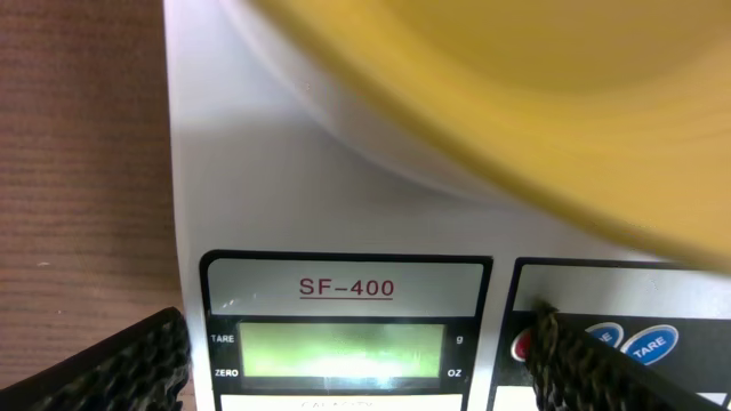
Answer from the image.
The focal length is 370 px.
how much do i slide the jaws over and up or down so they're lined up on the white scale at (351, 267)
Measure in m.

The lateral and vertical move bringing the gripper in line with the white scale at (351, 267) is 0.003 meters to the left and 0.022 meters up.

What is the display at (386, 352)'s position relative to the fingertips, in the tool frame? Measure in m.

To bring the fingertips to the display at (386, 352), the gripper must move 0.006 meters to the right, 0.003 meters down and 0.002 meters back.

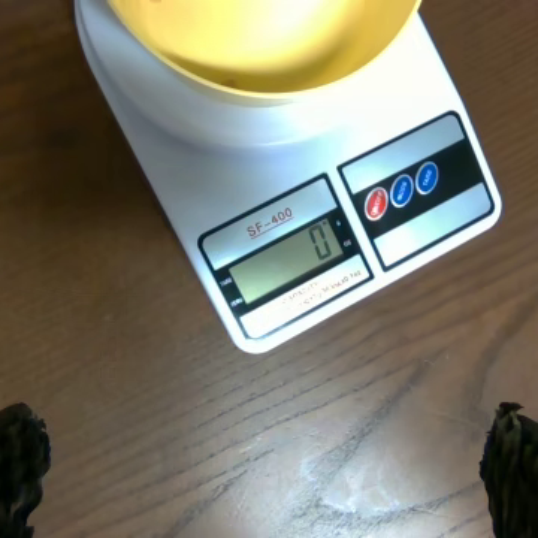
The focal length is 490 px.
how much do i slide the jaws over and up or down so they're lined up on the white scale at (323, 189)
Measure in m.

The lateral and vertical move bringing the gripper in line with the white scale at (323, 189) is 0.024 meters to the right and 0.006 meters up.

